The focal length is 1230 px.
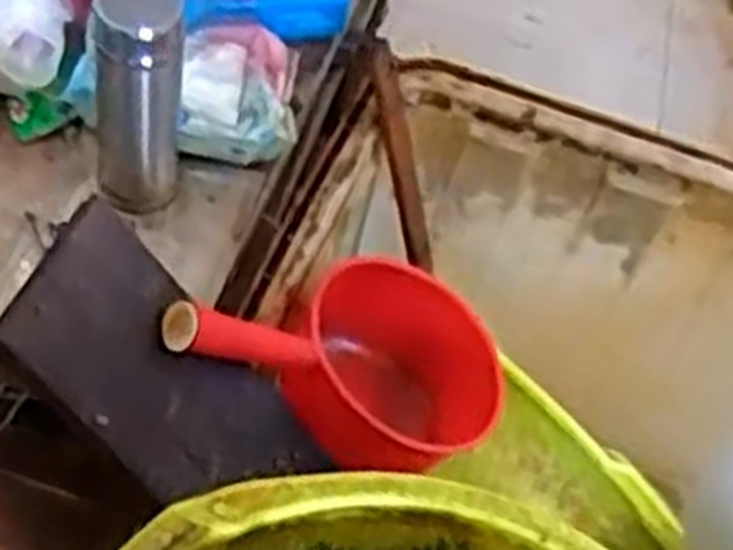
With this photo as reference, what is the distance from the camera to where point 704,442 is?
1327mm

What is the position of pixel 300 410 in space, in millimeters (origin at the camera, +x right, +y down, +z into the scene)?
(-52, 107, 963)

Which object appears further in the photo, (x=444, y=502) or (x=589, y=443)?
(x=589, y=443)

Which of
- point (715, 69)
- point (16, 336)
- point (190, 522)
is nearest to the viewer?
point (190, 522)

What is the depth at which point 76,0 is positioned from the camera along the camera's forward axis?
1.062 m

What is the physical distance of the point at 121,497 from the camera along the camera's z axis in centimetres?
112.3

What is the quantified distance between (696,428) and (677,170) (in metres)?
0.302

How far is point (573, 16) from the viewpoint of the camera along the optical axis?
1933 mm

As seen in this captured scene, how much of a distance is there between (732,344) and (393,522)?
66.0 cm

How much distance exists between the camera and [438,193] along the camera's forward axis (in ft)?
4.090

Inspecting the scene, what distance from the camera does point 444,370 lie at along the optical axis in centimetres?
103.2

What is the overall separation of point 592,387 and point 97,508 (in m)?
0.573

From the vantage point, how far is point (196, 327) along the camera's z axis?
850 mm

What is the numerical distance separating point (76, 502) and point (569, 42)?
112.8cm

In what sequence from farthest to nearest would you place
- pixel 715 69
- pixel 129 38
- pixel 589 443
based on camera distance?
pixel 715 69 → pixel 589 443 → pixel 129 38

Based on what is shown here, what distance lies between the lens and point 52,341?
78.2 cm

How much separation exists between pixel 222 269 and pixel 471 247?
0.303m

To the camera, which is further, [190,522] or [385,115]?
[385,115]

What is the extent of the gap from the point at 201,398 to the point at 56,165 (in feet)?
0.959

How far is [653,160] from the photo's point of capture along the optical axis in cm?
117.5

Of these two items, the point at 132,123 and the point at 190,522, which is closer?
the point at 190,522

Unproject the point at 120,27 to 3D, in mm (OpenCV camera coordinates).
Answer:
(-179, -180, 889)

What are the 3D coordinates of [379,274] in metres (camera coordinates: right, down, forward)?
(0.010, 0.000, 1.042)
